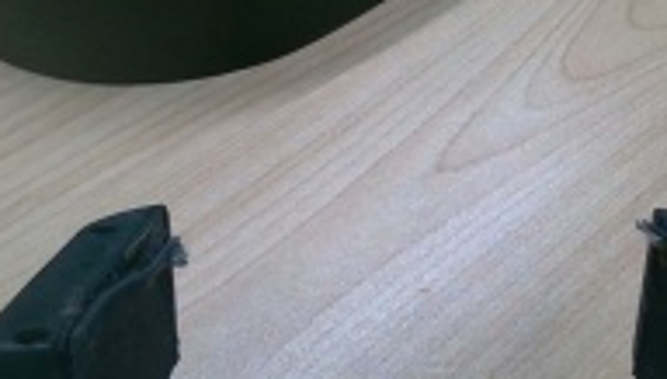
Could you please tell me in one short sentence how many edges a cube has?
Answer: A cube has twelve edges.
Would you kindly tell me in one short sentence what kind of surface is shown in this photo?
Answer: It is a pale, flat surface with a wood-grain pattern.
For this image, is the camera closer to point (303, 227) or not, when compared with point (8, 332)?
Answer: no
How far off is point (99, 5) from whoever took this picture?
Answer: 178mm
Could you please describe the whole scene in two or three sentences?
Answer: Two dark gripper fingers with slightly frayed edges reach in from the lower left and the right edge, over a pale surface with a wood-grain pattern. At the top left, part of a dark object with a smooth, curved edge is visible. The space between the fingers is empty.
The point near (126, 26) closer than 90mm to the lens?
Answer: no
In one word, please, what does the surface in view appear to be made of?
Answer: Wood
